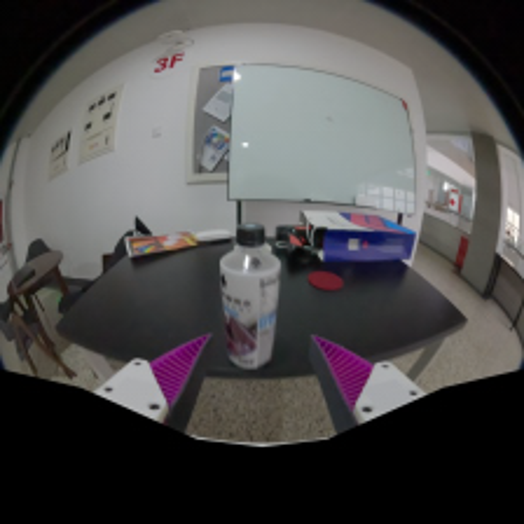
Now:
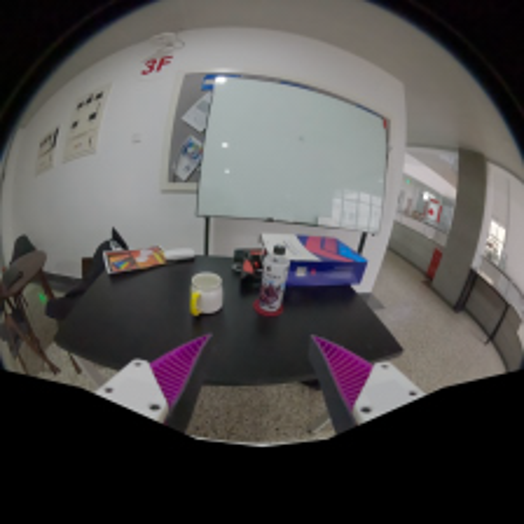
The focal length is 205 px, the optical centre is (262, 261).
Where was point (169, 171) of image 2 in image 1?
[194, 162]
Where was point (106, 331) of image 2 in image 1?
[121, 314]
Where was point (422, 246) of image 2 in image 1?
[449, 235]
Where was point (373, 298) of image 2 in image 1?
hidden
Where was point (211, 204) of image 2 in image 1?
[242, 188]
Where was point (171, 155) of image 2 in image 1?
[195, 146]
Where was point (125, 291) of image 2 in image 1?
[149, 272]
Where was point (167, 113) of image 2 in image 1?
[186, 106]
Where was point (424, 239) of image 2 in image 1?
[450, 228]
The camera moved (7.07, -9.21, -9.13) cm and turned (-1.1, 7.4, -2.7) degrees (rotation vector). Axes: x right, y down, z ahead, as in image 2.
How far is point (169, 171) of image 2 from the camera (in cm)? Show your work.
Same point in image 1: (194, 162)
Lens distortion: too large to triangulate
Estimated depth ≈ 130.8 cm
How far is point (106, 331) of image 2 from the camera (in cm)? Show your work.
Same point in image 1: (121, 314)
Lens distortion: too large to triangulate
Estimated depth ≈ 38.6 cm
